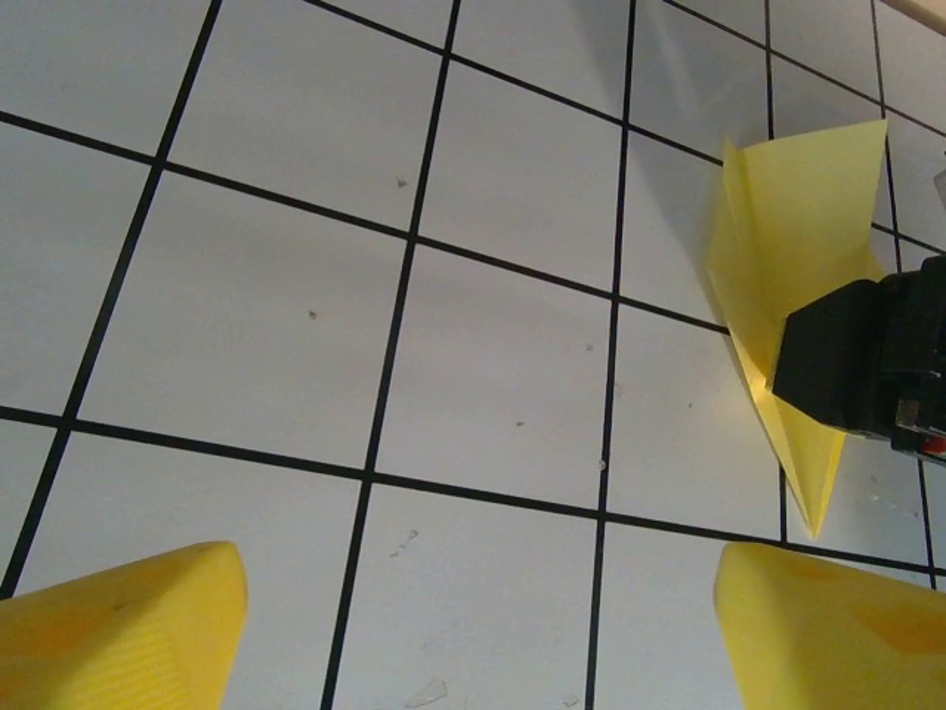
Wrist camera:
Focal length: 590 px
Am I, at my fingertips, closer than 400 mm to the yellow paper near x=795, y=203? Reply YES or NO.
YES
